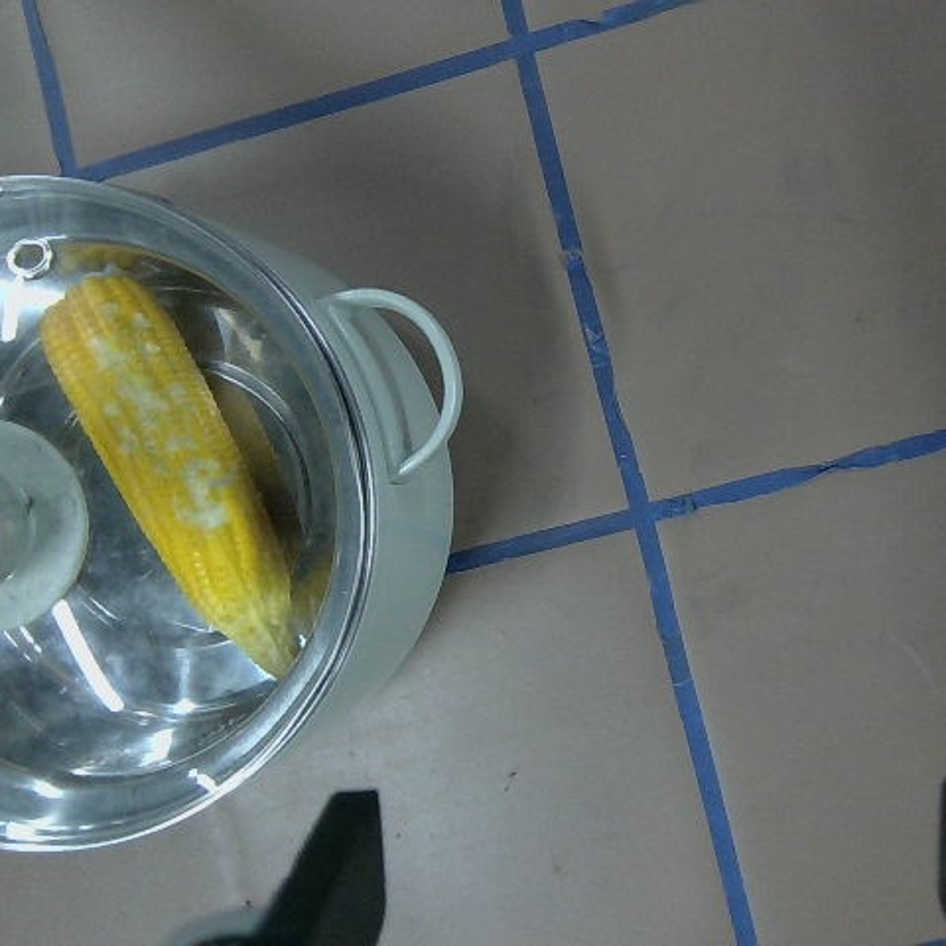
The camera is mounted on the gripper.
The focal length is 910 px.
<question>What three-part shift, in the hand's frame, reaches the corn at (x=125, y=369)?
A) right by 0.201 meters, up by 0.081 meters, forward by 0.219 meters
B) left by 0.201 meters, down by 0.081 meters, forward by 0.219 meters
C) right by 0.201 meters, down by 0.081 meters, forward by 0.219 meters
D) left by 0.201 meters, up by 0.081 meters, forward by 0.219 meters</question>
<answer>D)</answer>
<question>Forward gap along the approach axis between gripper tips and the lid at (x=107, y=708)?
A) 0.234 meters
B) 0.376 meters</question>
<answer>A)</answer>
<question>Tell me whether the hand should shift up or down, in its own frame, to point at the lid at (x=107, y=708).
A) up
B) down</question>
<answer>B)</answer>
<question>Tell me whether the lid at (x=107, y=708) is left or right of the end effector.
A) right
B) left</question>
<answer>B)</answer>
